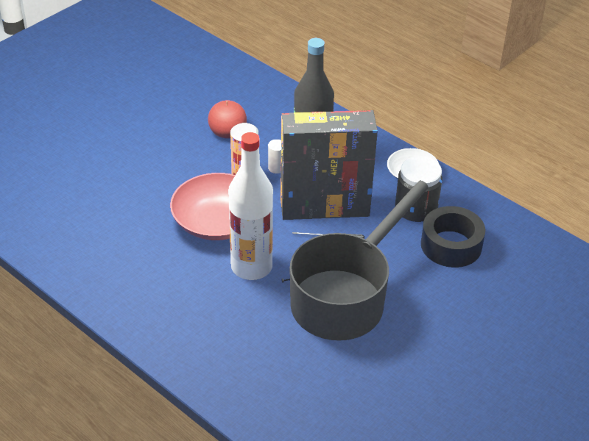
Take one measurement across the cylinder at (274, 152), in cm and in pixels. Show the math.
Physical size ≈ 6.8 cm
Endpoints: (274, 140), (274, 173)
Size in pixels = 173 - 140 = 33 px
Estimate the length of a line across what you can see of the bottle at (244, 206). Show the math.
Physical size ≈ 7.4 cm
Endpoints: (229, 206), (272, 206)
Size in pixels = 272 - 229 = 43 px
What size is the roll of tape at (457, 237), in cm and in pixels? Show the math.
Physical size ≈ 11.2 cm
Endpoints: (422, 232), (483, 241)
Size in pixels = √((483 - 422)² + (241 - 232)²) = 62 px
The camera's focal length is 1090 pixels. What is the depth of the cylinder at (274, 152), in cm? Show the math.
Distance = focal length · physical size / size in pixels = 1090 · 6.8 / 33 = 224.6 cm
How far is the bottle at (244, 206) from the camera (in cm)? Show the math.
Distance = focal length · physical size / size in pixels = 1090 · 7.4 / 43 = 187.6 cm
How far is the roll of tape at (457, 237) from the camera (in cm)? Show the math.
Distance = focal length · physical size / size in pixels = 1090 · 11.2 / 62 = 196.9 cm
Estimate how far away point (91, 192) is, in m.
2.137
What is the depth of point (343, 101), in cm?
334.3
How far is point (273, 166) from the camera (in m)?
2.173
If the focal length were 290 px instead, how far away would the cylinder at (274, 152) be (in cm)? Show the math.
Distance = focal length · physical size / size in pixels = 290 · 6.8 / 33 = 59.8 cm
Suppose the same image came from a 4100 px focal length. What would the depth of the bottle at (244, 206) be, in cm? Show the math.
Distance = focal length · physical size / size in pixels = 4100 · 7.4 / 43 = 705.6 cm
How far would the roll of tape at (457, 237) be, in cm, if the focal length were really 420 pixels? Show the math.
Distance = focal length · physical size / size in pixels = 420 · 11.2 / 62 = 75.9 cm
